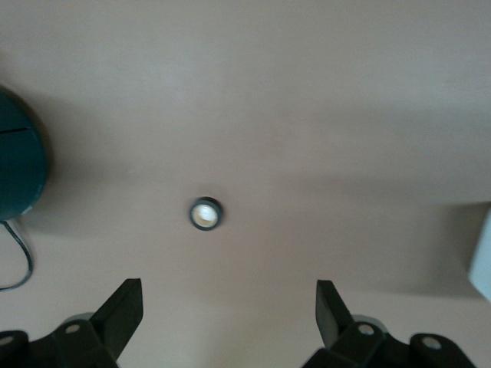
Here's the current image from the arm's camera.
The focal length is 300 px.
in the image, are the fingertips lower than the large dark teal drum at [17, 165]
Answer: Yes.
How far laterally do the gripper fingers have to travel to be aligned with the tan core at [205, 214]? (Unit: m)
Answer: Left by 0.058 m.
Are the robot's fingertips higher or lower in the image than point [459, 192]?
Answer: Lower.
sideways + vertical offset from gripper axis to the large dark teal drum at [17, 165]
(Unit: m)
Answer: Left by 0.321 m, up by 0.071 m.
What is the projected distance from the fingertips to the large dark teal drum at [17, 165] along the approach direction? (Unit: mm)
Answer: 265 mm.
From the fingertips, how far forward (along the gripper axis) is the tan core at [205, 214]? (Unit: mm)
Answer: 317 mm.
